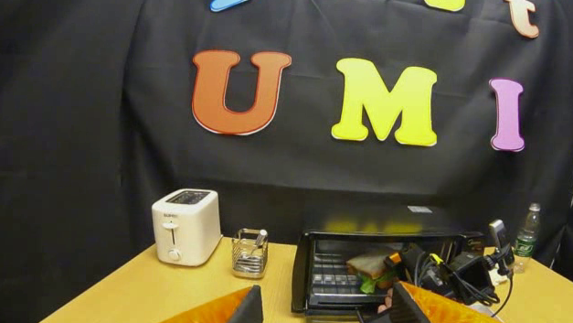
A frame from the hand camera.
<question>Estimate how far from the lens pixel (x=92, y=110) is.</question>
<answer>The depth is 0.712 metres.</answer>
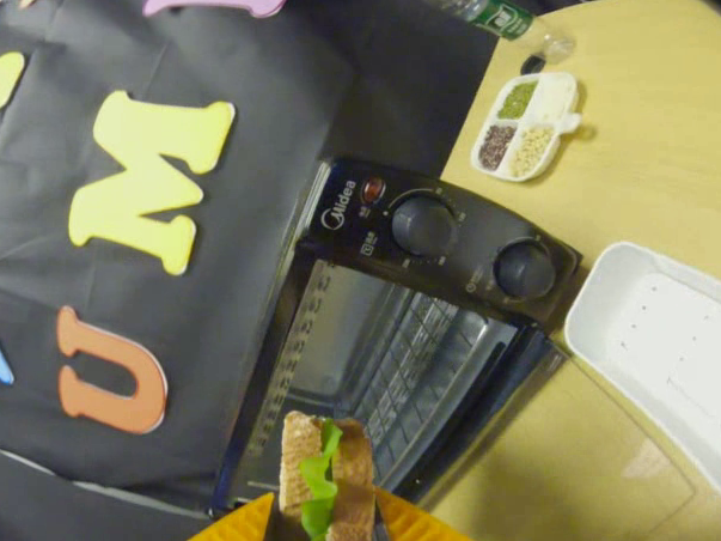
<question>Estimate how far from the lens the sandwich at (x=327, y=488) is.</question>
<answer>The depth is 0.108 metres.</answer>
